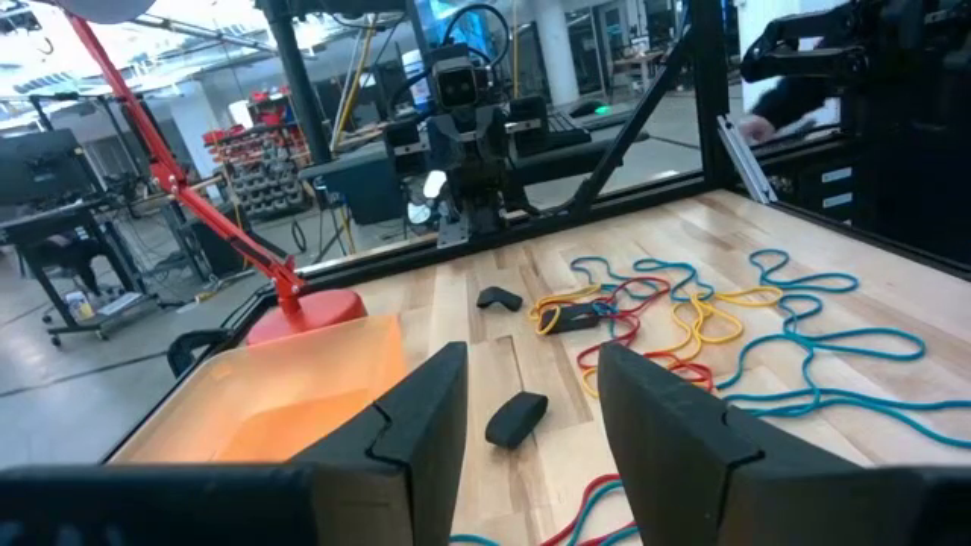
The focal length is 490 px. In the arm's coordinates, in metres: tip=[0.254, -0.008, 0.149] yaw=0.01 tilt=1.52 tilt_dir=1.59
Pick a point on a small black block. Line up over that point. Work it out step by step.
Small black block: at (513, 422)
Going straight down, the gripper lands: below the picture
Offset right in the picture ≈ -0.028 m
Offset up in the picture ≈ 0.146 m
Picture right, in the arm's axes = (cos(yaw), sin(yaw)) = (cos(0.01), sin(0.01)) = (1.000, 0.010)
Picture up, in the arm's axes = (-sin(yaw), cos(yaw)) = (-0.010, 1.000)
Move = offset right × picture right + offset up × picture up = -0.028 × (1.000, 0.010) + 0.146 × (-0.010, 1.000) = (-0.029, 0.146) m
Target = tip + move = (0.254, -0.008) + (-0.029, 0.146) = (0.225, 0.138) m
Distance to move = √((-0.029)² + 0.146²) = 0.149 m
Lined up to begin with (within 0.02 m)? 0.149 ≥ 0.02, so no
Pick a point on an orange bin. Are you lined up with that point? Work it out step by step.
Orange bin: at (264, 399)
Going straight down, the gripper lands: below the picture
Offset right in the picture ≈ -0.228 m
Offset up in the picture ≈ 0.228 m
Picture right, in the arm's axes = (cos(yaw), sin(yaw)) = (cos(0.01), sin(0.01)) = (1.000, 0.010)
Picture up, in the arm's axes = (-sin(yaw), cos(yaw)) = (-0.010, 1.000)
Move = offset right × picture right + offset up × picture up = -0.228 × (1.000, 0.010) + 0.228 × (-0.010, 1.000) = (-0.230, 0.226) m
Target = tip + move = (0.254, -0.008) + (-0.230, 0.226) = (0.024, 0.218) m
Distance to move = √((-0.230)² + 0.226²) = 0.322 m
Lined up (within 0.02 m)? 0.322 ≥ 0.02, so no
